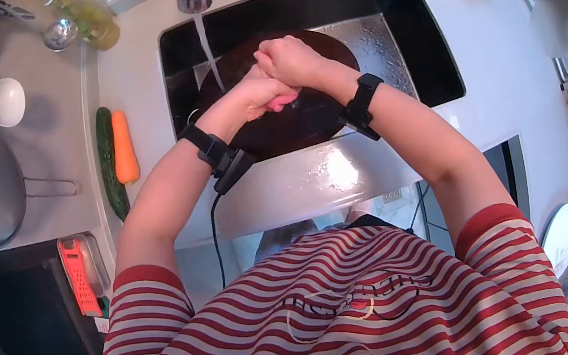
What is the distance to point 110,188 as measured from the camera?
459mm

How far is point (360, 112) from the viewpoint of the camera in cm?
31.7

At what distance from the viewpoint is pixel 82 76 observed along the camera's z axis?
452 mm

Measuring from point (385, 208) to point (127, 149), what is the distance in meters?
1.244

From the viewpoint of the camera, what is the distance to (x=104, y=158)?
0.460m

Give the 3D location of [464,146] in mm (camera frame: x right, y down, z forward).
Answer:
(197, -26, 244)

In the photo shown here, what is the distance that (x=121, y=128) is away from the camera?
1.568 ft

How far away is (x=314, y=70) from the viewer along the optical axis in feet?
1.090

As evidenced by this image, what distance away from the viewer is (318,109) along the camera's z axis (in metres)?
0.501

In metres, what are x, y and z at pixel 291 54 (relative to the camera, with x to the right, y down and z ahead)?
(0.011, -0.161, 0.329)

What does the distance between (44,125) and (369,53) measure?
837mm

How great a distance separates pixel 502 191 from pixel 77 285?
71.3cm

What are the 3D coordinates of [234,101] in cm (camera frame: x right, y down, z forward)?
(-6.5, -10.0, 34.4)

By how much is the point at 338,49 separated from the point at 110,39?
0.542 meters

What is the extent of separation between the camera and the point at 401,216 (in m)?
1.393

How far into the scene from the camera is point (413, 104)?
0.947 ft
